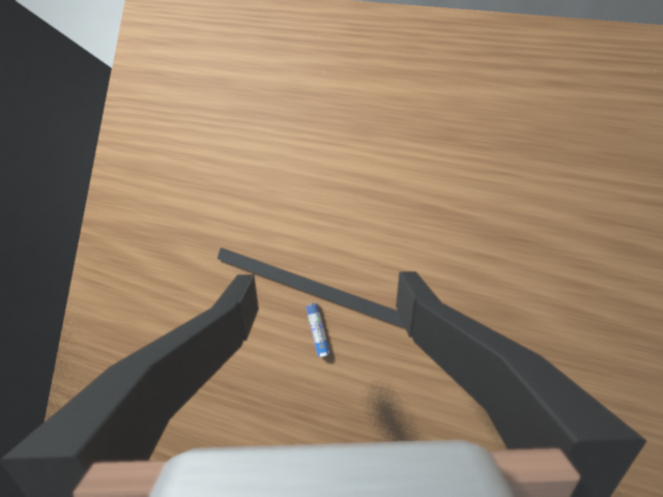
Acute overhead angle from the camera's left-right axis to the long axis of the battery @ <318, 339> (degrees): 75
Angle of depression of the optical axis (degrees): 81
